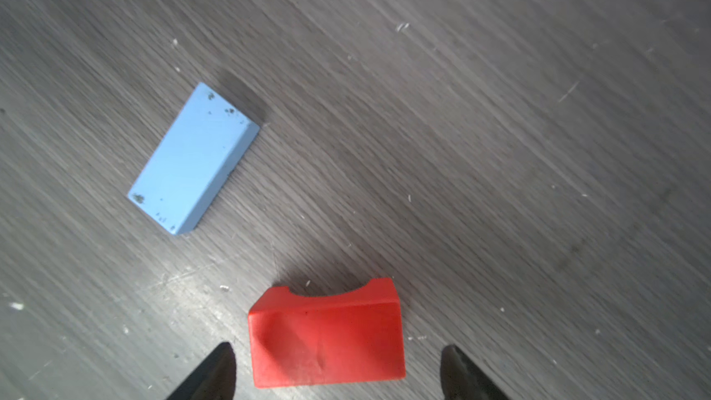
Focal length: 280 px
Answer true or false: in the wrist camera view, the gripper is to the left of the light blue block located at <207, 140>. false
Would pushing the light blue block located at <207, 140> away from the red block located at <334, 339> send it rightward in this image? no
